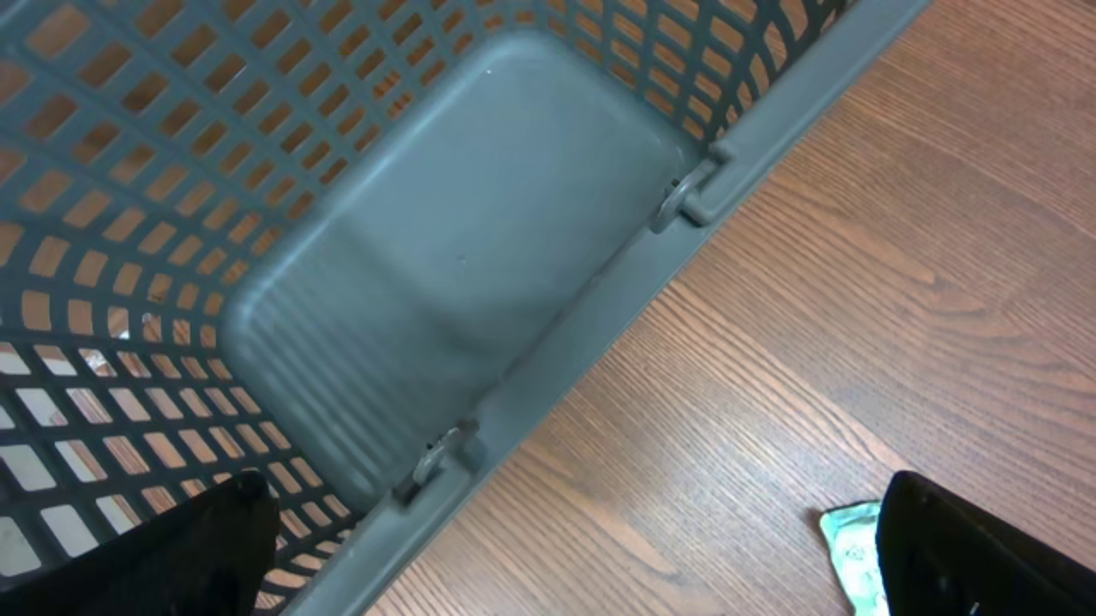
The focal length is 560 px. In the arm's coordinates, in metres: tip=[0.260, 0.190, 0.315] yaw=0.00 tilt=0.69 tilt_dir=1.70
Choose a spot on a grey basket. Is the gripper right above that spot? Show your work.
Grey basket: pixel (360, 204)
Where the gripper would land: (595, 457)
Offset right in the picture ≈ -0.188 m
Offset up in the picture ≈ 0.195 m
Picture right, in the arm's axes = (cos(yaw), sin(yaw)) = (cos(0.00), sin(0.00)) = (1.000, 0.000)
Picture up, in the arm's axes = (-sin(yaw), cos(yaw)) = (0.000, 1.000)
Move = offset right × picture right + offset up × picture up = -0.188 × (1.000, 0.000) + 0.195 × (0.000, 1.000) = (-0.188, 0.195) m
Target = tip + move = (0.260, 0.190) + (-0.188, 0.195) = (0.072, 0.385) m
Length of the move = √((-0.188)² + 0.195²) = 0.271 m
Lined up (within 0.02 m)? 0.271 ≥ 0.02, so no
